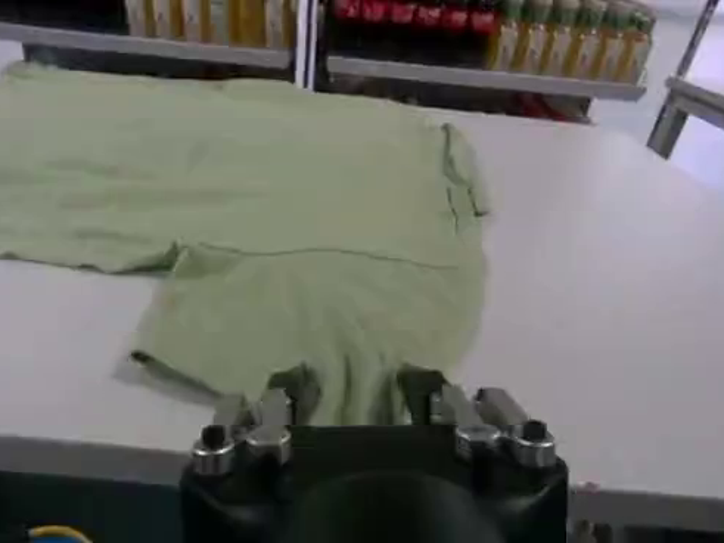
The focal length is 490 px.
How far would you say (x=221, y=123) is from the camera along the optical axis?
1.655 ft

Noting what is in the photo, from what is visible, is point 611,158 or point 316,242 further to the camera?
point 611,158

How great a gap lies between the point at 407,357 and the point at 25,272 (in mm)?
217

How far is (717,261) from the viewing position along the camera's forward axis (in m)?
0.387

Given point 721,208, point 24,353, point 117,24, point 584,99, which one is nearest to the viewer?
point 24,353

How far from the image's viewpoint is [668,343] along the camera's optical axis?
29.1 centimetres

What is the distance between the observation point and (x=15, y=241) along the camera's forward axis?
28.9cm

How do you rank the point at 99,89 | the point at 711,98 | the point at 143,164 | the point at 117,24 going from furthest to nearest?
the point at 117,24, the point at 711,98, the point at 99,89, the point at 143,164

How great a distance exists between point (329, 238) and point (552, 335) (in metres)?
0.154

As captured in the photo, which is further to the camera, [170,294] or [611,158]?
[611,158]

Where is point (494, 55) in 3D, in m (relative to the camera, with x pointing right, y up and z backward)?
(0.355, 0.578, -1.327)

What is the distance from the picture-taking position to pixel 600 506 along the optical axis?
0.677ft

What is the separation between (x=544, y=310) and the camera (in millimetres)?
302

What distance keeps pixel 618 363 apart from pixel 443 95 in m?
1.441

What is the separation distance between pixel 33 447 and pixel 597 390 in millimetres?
258

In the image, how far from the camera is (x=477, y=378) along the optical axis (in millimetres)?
245

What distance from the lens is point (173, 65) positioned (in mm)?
1491

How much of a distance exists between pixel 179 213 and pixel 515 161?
0.353 metres

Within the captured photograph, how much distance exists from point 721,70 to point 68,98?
7.480 ft

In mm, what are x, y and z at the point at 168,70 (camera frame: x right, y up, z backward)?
(-594, 617, -1485)

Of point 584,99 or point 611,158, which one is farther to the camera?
point 584,99

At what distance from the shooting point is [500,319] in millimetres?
289

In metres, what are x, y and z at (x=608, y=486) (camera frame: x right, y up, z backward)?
(0.102, -0.089, -0.203)
